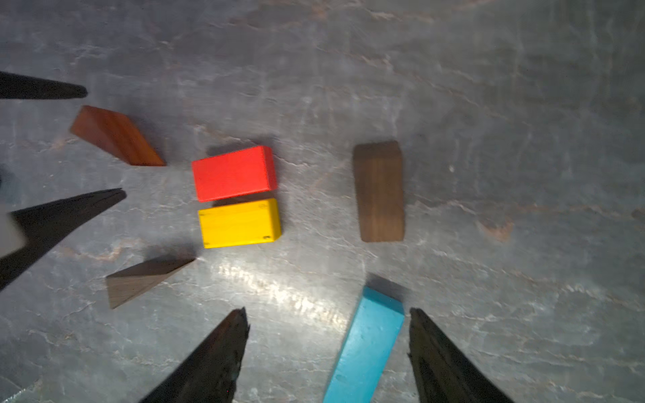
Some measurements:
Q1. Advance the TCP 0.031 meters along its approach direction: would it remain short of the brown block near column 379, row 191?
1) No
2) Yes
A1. 2)

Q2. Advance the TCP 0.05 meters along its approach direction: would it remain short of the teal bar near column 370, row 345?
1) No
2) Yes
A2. 1)

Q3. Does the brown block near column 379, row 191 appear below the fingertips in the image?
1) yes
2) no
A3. 2)

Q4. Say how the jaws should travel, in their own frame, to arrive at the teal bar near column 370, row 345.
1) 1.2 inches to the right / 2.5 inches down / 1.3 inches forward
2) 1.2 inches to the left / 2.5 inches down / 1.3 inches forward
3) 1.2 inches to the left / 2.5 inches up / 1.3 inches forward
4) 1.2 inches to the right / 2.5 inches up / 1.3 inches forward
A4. 1)

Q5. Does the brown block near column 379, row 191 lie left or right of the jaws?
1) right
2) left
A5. 1)

